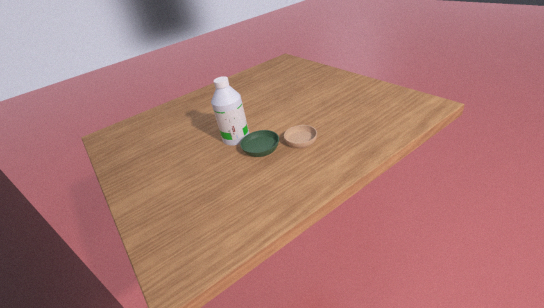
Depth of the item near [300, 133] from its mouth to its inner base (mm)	14
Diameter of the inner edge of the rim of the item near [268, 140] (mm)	81
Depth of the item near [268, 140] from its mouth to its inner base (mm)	13
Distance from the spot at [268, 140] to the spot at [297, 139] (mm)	65
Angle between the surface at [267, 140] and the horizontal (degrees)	0
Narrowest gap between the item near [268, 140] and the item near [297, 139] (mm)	11
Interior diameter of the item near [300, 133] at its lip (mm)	68
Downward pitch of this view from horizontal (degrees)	36
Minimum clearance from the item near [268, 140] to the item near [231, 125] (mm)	6
